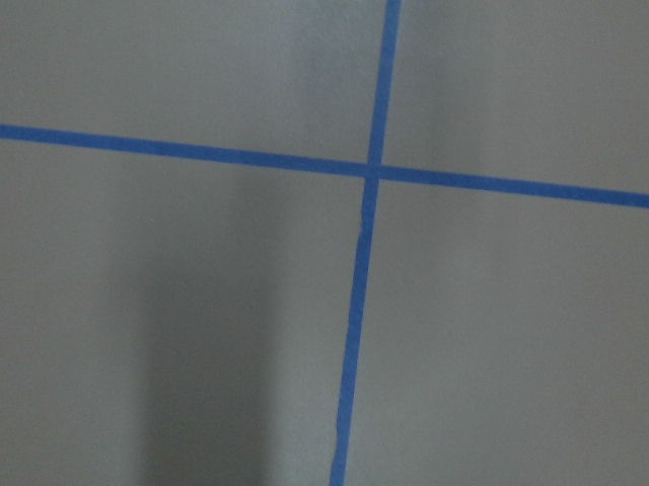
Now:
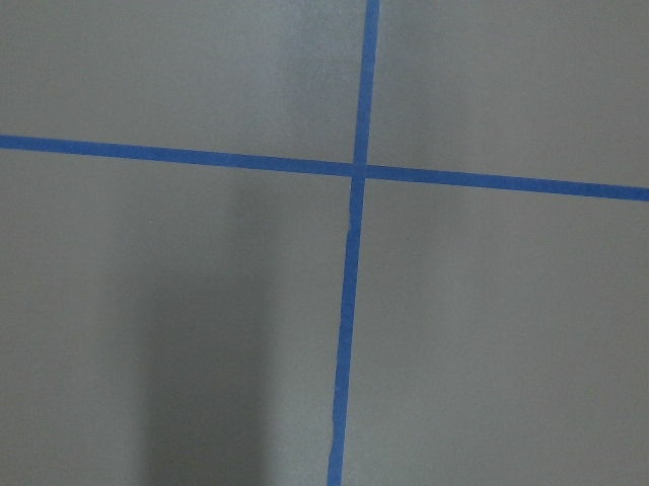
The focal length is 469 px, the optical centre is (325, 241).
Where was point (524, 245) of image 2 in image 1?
[542, 255]
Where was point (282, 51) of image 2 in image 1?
[295, 41]
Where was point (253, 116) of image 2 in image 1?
[262, 110]
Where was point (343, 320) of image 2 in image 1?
[350, 326]
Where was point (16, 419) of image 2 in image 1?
[13, 417]
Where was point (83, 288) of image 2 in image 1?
[83, 285]
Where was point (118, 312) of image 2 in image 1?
[118, 311]
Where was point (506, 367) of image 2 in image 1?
[517, 379]
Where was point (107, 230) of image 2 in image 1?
[109, 226]
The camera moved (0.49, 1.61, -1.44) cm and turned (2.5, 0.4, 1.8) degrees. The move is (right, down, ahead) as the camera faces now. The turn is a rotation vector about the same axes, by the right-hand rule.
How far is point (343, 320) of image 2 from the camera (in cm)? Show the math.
Match in image 1: (350, 326)
Lens distortion: small
With the camera's turn undone = (350, 326) rotated by (-2.5, -0.4, -1.8) degrees = (350, 346)
Parallax in y = 346 - 320 = 26 px
Pixels from centre = 346 - 241 = 105 px
Depth = (focal length · move down - pixels from centre · move ahead) / parallax = (469 · 1.61 - 105 · (-1.44)) / 26 = (755.09 - (-151.2)) / 26 = 906.29 / 26 = 34.9 cm
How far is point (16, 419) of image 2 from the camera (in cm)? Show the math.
Match in image 1: (13, 417)
Lens distortion: small
With the camera's turn undone = (13, 417) rotated by (-2.5, -0.4, -1.8) degrees = (9, 452)
Parallax in y = 452 - 419 = 33 px
Pixels from centre = 452 - 241 = 211 px
Depth = (focal length · move down - pixels from centre · move ahead) / parallax = (469 · 1.61 - 211 · (-1.44)) / 33 = (755.09 - (-303.84)) / 33 = 1058.93 / 33 = 32.1 cm
